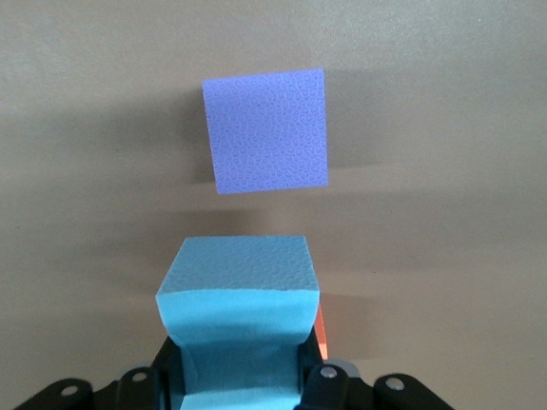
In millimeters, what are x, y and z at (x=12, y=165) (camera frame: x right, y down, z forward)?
(-186, -28, 258)

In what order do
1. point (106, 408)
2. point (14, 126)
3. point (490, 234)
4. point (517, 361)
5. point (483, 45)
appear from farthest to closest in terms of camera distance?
1. point (517, 361)
2. point (490, 234)
3. point (14, 126)
4. point (483, 45)
5. point (106, 408)

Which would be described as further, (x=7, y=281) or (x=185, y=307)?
(x=7, y=281)

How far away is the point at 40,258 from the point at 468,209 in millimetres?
327

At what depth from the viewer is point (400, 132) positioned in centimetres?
24.7

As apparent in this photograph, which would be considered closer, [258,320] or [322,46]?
[258,320]

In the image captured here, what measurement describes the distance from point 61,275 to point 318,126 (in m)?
0.24

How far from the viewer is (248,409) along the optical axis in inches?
5.34

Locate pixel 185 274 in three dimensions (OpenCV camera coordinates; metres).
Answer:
(-0.033, 0.026, 0.137)

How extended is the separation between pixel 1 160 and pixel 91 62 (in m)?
0.10

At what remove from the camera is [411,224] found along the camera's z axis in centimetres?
27.0

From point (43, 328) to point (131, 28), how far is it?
0.837 feet

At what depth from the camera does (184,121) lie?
245 mm

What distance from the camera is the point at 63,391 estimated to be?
0.10 metres

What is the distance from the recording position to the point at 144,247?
279mm

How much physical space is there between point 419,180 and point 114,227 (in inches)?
8.83

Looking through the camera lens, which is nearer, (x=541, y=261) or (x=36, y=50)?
(x=36, y=50)

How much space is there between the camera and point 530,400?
0.33 m

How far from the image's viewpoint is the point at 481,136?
0.25 m

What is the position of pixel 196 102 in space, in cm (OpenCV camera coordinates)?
(-5.0, -6.7, 24.0)

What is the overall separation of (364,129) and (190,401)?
190 mm

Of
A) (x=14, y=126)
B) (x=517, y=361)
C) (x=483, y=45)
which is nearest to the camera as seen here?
(x=483, y=45)

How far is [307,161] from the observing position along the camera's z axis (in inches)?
7.58
